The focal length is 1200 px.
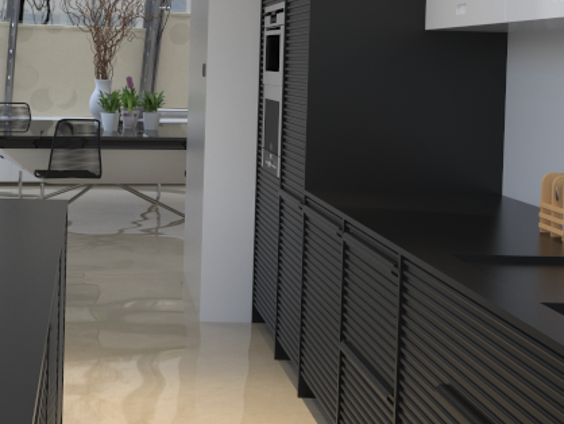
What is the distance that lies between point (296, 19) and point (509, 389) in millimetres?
2869

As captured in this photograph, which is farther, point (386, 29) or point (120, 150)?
point (120, 150)

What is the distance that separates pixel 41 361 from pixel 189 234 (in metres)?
5.34

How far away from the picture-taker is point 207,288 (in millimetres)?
6373

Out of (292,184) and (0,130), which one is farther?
(0,130)

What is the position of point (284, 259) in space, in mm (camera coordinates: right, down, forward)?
(5, 213, 5473)

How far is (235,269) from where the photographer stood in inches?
251

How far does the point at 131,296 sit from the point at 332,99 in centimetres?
250

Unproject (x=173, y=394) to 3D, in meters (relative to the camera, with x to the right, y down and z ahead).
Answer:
(-0.45, 0.75, 4.98)

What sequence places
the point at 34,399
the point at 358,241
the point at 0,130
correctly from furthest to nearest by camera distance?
1. the point at 0,130
2. the point at 358,241
3. the point at 34,399

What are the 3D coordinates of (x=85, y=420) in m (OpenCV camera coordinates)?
(-0.74, 0.79, 4.56)

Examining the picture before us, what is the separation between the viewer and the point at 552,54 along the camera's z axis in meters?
4.54

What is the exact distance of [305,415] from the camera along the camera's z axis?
189 inches

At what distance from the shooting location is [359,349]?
13.1 ft

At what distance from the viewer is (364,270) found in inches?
155

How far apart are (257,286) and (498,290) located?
11.5ft

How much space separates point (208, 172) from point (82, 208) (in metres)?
4.82

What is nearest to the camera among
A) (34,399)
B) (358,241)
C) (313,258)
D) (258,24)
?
(34,399)

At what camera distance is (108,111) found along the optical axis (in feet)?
33.6

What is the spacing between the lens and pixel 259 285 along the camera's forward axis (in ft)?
20.3

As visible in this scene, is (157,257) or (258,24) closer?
(258,24)

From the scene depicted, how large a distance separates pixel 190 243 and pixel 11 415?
5505mm

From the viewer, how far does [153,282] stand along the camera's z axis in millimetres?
7414
